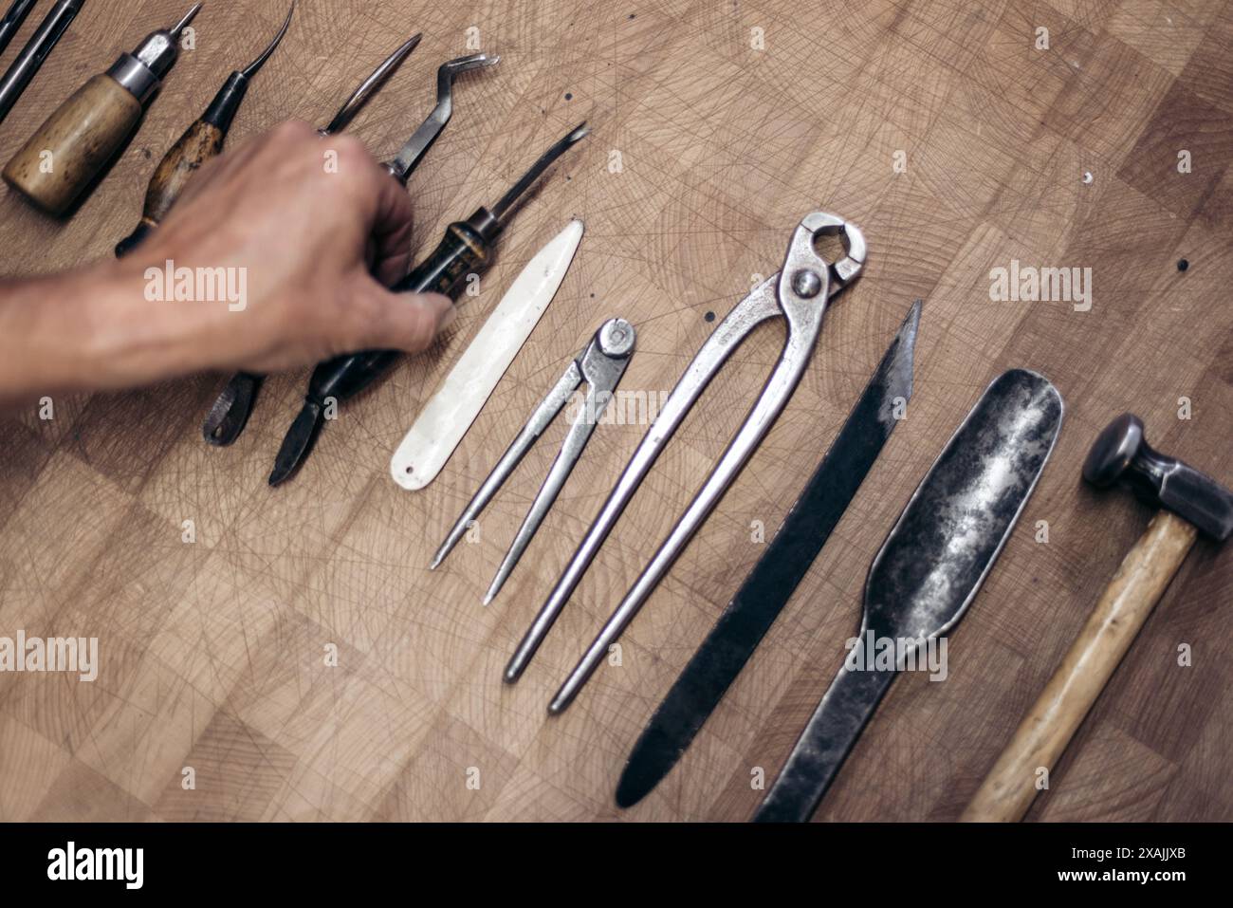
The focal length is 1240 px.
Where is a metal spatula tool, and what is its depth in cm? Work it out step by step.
Position in the image: (928, 569)
Edge pixels: (776, 821), (1042, 377)
Size in pixels = sqrt((1042 - 776)**2 + (821 - 377)**2) = 518 px
Actual size ~ 22.6 cm
Distance = focal length * actual size / size in pixels = 1240 * 22.6 / 518 = 54.1 cm
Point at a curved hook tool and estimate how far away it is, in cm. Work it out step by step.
Position in the image: (436, 114)
Edge pixels: (395, 177), (475, 53)
Size in pixels = sqrt((475 - 395)**2 + (177 - 53)**2) = 148 px
Actual size ~ 6.7 cm
Distance = focal length * actual size / size in pixels = 1240 * 6.7 / 148 = 56.1 cm
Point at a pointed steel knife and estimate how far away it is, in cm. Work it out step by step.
Position in the image: (776, 570)
Edge pixels: (628, 804), (920, 304)
Size in pixels = sqrt((920 - 628)**2 + (804 - 304)**2) = 579 px
Actual size ~ 25.6 cm
Distance = focal length * actual size / size in pixels = 1240 * 25.6 / 579 = 54.8 cm
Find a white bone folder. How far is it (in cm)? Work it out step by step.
Position in the image: (484, 362)
Edge pixels: (399, 484), (579, 222)
Size in pixels = sqrt((579 - 399)**2 + (484 - 222)**2) = 318 px
Actual size ~ 14.3 cm
Distance = focal length * actual size / size in pixels = 1240 * 14.3 / 318 = 55.8 cm
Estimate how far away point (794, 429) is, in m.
0.56
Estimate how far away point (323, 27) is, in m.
0.58
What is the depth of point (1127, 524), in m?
0.55
